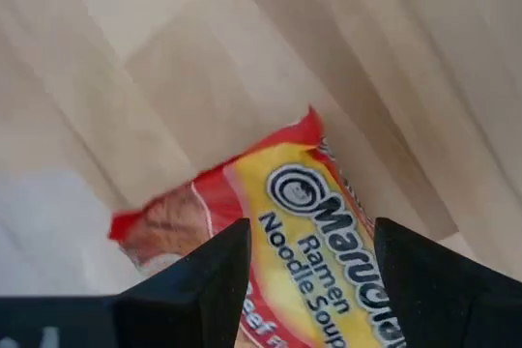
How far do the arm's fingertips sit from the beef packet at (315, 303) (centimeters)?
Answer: 3.5 cm
